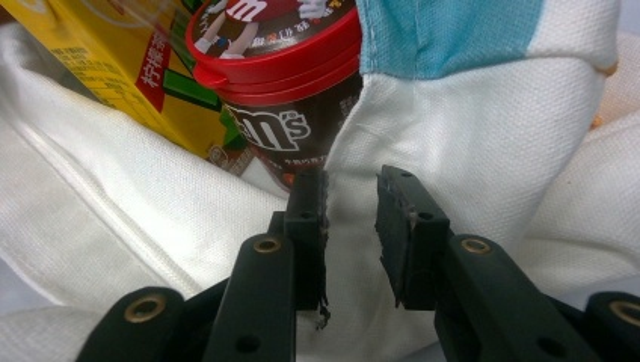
Depth to the yellow carton near column 121, row 68, please. Answer "NOT_FOUND" if you can't see it.
0.108 m

Can you tell if the surface at column 186, row 86 is more than 0.29 m away from the camera?
no

Give the pixel coordinates of the tub. Answer "NOT_FOUND" if you can't see it.
column 280, row 68

Judge whether the surface at column 218, row 86 lies more than 0.17 m away from the camera.
no

